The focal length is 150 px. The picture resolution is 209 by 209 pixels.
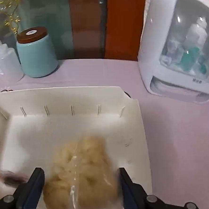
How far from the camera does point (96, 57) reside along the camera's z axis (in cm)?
52.7

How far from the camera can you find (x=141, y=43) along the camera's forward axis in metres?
0.393

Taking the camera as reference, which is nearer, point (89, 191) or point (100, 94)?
point (89, 191)

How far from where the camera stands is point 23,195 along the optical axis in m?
0.062

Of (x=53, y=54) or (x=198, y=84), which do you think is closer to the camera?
(x=198, y=84)

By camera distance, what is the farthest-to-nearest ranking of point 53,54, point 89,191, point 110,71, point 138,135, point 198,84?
point 110,71, point 53,54, point 198,84, point 138,135, point 89,191

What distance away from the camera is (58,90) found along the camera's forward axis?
269mm

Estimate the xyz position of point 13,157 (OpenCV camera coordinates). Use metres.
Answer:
(-0.195, 0.110, 0.249)

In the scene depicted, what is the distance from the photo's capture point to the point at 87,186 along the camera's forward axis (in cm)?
8.9

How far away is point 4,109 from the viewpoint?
0.285 m

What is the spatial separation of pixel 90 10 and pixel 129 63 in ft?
0.712

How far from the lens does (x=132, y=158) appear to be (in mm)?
254

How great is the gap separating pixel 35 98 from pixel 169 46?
310 millimetres

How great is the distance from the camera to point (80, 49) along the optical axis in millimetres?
500

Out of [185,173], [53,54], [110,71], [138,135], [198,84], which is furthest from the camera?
[110,71]

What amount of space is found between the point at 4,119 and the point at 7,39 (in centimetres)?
31.1

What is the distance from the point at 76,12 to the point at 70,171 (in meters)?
0.453

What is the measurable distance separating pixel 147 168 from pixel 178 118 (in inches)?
9.07

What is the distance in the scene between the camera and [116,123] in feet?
1.071

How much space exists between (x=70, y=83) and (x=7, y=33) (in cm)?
30.7

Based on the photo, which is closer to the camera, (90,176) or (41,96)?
(90,176)

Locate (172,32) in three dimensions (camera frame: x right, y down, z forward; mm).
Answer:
(146, -154, 251)

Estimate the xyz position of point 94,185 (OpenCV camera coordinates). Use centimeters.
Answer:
(-0.6, 5.7, 9.0)
